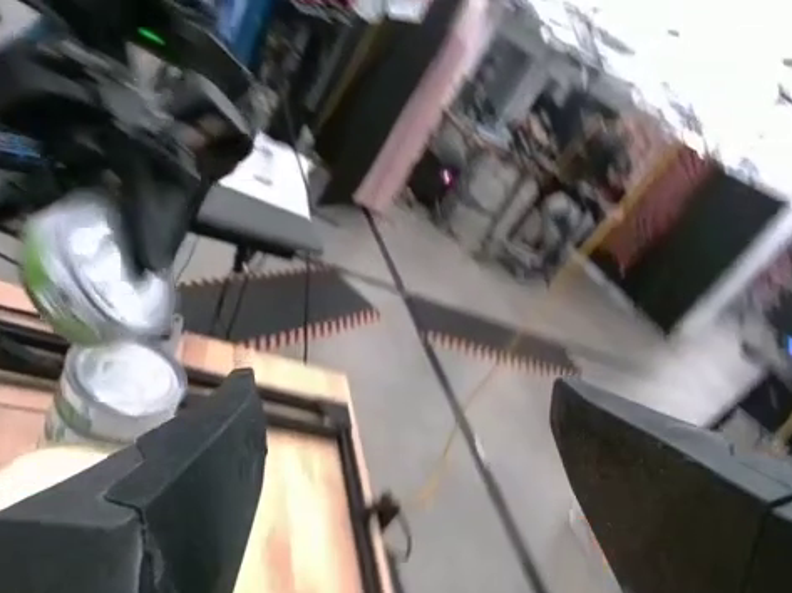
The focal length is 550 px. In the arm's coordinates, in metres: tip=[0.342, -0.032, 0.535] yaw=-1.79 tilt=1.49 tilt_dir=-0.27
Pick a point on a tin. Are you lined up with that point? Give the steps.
Tin: pixel (94, 275)
Spot straight below the gripper: below the image
Offset right in the image: about -0.122 m
Offset up in the image: about 0.187 m
Image right, in the arm's axes = (cos(yaw), sin(yaw)) = (cos(-1.79), sin(-1.79)) = (-0.217, -0.976)
Image up, in the arm's axes = (-sin(yaw), cos(yaw)) = (0.976, -0.217)
Move = offset right * image right + offset up * image up = -0.122 * (-0.217, -0.976) + 0.187 * (0.976, -0.217) = (0.209, 0.078) m
New position = tip + move = (0.342, -0.032) + (0.209, 0.078) = (0.551, 0.046) m
Length of the move = sqrt(0.209^2 + 0.078^2) = 0.223 m
Lined up (within 0.02 m)? 0.223 >= 0.02, so no
